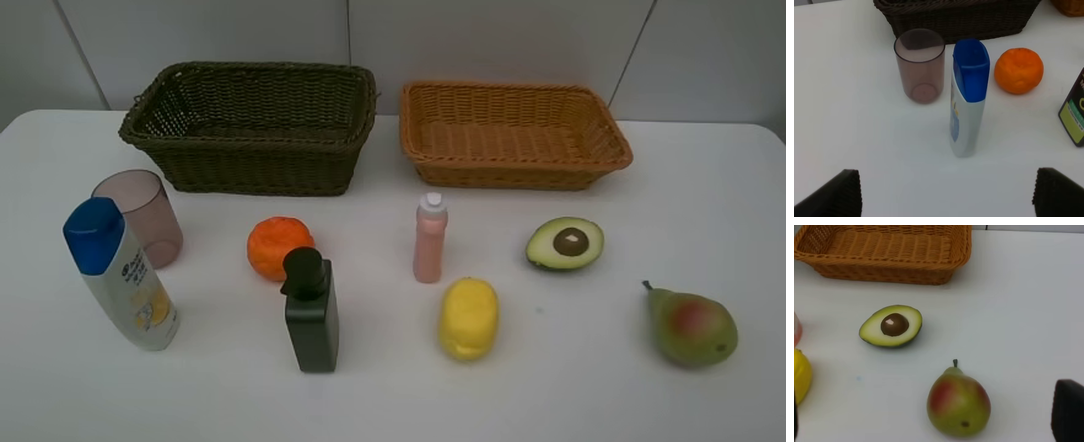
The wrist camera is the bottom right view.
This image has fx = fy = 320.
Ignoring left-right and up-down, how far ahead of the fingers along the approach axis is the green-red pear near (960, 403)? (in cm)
18.5 cm
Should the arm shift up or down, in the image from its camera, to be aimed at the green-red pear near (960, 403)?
down
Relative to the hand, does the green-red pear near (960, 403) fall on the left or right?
right
